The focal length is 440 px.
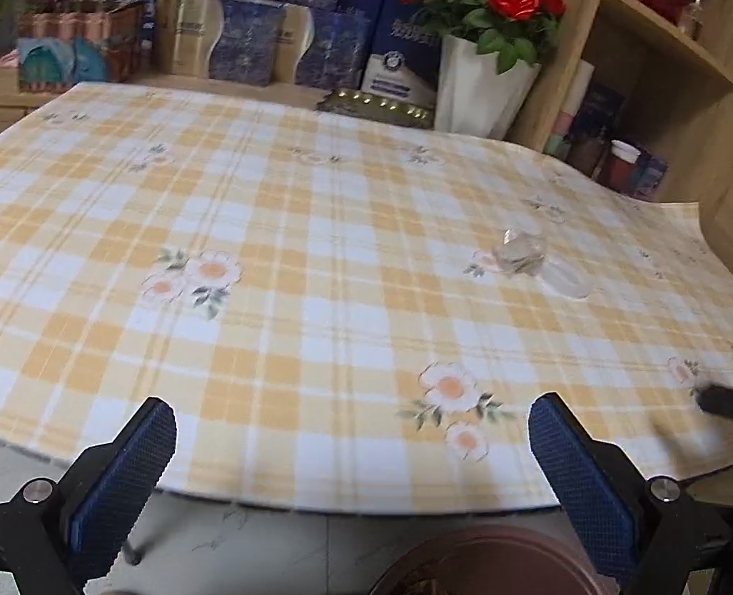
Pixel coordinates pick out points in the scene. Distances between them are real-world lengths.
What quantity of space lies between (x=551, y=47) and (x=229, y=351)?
71.8 centimetres

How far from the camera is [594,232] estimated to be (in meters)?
0.537

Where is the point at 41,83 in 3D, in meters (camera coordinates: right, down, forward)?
(-0.551, -0.357, 0.525)

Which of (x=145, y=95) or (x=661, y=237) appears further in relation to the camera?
(x=661, y=237)

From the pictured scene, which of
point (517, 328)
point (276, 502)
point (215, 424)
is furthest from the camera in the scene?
point (517, 328)

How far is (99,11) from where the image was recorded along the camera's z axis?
24.04 inches

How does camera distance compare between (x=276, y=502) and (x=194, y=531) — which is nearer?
(x=276, y=502)

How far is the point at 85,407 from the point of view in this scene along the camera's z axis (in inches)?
7.12

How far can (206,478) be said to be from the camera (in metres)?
0.178

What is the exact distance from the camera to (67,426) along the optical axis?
0.555 feet

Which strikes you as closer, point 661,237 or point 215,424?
point 215,424

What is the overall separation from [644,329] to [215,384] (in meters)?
0.397

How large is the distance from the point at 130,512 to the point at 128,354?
158mm

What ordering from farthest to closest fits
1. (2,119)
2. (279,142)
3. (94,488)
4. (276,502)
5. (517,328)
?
(2,119) > (279,142) > (517,328) > (276,502) > (94,488)

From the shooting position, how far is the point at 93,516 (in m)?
0.062

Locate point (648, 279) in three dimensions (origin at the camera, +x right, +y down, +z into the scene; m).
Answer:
(0.362, -0.018, 0.479)

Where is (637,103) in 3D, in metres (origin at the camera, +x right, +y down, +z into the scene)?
(0.715, -0.493, 0.906)

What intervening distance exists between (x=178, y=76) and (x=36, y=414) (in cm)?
74.9

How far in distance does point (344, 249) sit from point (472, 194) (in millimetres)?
232

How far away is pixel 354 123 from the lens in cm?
59.1

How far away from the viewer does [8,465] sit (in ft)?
1.665

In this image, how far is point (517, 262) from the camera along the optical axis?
384 millimetres

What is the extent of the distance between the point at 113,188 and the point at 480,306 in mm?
321
